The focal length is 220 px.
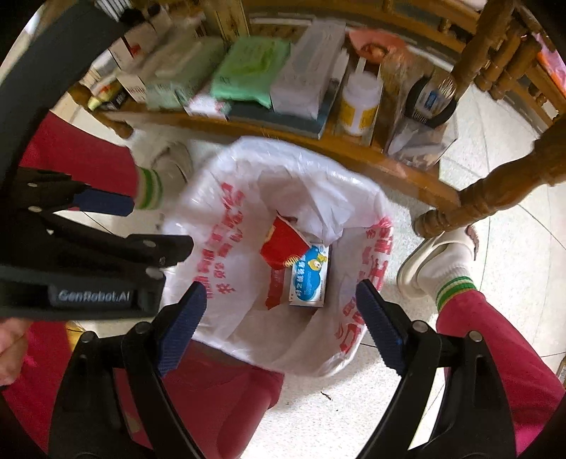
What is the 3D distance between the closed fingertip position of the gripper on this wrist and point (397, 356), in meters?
0.078

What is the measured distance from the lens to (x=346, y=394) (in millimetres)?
364

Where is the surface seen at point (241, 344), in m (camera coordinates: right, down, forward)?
(-0.045, 0.126, 0.206)

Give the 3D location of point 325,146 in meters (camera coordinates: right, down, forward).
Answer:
(0.059, -0.112, 0.285)

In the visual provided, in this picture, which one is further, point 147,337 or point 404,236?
point 404,236

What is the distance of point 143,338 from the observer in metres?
0.063

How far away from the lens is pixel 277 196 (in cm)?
32.2

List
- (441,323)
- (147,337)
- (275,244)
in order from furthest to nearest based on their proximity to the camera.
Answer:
(275,244) → (441,323) → (147,337)

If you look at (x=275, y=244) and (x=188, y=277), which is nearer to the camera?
(x=188, y=277)

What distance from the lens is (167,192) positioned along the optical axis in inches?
15.07

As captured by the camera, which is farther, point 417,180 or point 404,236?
point 404,236

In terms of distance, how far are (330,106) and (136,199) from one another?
0.348 meters

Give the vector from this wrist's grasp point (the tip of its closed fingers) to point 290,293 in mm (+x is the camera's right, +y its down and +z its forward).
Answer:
(12, 79, 235)

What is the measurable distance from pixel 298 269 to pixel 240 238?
0.115 metres

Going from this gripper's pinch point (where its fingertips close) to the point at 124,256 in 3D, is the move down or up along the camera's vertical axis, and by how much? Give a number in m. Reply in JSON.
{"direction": "up", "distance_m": 0.023}

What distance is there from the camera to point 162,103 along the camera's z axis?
1.002 feet

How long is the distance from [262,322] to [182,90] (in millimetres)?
384

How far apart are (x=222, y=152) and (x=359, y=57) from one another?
13.86 inches

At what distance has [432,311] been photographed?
37.5 cm

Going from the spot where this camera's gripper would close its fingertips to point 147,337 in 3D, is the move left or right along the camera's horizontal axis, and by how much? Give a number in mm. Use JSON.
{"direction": "left", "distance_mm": 54}

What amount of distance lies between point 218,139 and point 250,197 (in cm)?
27.6

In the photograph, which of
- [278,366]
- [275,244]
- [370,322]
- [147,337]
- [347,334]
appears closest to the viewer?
[147,337]

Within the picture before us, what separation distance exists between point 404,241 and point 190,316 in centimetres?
44.4

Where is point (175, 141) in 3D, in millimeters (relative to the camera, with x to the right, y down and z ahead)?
(-286, -228, 498)

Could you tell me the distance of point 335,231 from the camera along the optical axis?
314 mm

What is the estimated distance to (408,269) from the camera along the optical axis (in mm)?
384

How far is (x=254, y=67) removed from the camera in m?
0.259
